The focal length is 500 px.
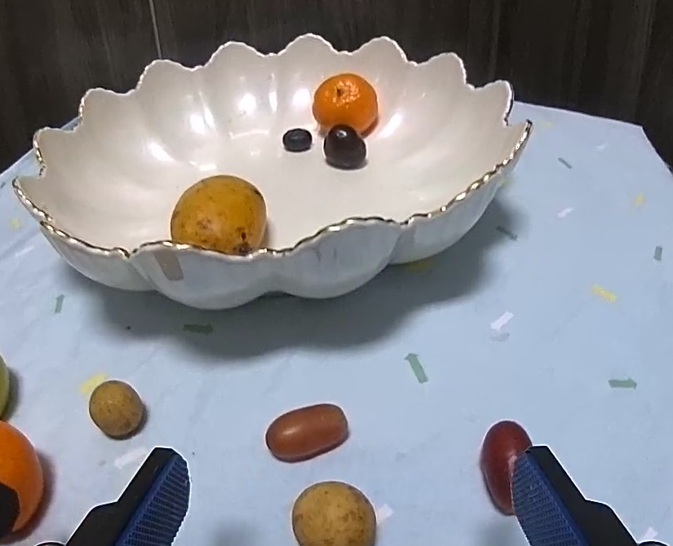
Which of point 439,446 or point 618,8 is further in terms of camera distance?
point 618,8

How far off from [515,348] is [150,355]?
0.16 meters

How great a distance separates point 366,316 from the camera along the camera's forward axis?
0.756 ft

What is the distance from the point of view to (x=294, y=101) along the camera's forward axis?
373mm

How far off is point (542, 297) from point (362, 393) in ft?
0.34

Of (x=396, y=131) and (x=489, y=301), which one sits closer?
(x=489, y=301)

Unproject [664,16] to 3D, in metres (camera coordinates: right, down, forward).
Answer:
(0.296, -0.245, 0.346)

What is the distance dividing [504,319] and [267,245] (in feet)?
0.41

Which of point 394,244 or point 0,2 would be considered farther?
point 0,2

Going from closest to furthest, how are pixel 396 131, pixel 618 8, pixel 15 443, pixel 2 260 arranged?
pixel 15 443 < pixel 2 260 < pixel 396 131 < pixel 618 8

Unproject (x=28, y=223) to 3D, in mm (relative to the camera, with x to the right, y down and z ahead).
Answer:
(-220, -40, 311)

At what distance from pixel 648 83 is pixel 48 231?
498 millimetres

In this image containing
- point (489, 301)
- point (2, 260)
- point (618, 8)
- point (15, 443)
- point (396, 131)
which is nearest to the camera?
point (15, 443)

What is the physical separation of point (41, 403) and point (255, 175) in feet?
0.65

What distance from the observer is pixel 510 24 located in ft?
1.93

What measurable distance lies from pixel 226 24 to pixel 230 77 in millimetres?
213

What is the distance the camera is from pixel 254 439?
7.12 inches

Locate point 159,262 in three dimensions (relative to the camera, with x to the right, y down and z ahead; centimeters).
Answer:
(-6.3, -0.4, 17.1)

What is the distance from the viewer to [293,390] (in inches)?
7.84

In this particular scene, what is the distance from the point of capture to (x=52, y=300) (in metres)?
0.25

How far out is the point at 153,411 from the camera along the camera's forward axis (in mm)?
192

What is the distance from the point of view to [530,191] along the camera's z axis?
0.31m

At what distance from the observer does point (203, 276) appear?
17.8 cm
